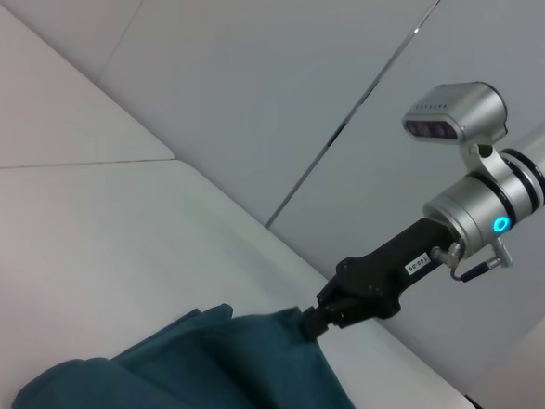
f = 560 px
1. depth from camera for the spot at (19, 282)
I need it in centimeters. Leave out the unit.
42.5
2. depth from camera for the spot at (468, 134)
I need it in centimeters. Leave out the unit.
51.2
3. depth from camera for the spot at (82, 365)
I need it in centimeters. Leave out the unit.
35.4
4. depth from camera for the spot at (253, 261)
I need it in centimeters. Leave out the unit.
73.6
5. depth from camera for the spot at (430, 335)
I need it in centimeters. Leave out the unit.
82.4
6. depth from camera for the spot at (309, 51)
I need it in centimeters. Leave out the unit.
82.6
